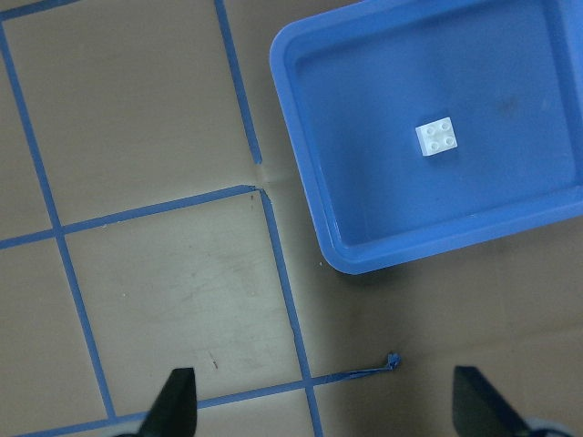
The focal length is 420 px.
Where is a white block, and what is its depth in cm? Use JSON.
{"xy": [435, 136], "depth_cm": 43.9}
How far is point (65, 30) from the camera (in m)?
0.45
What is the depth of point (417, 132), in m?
0.45
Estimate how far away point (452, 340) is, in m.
0.49
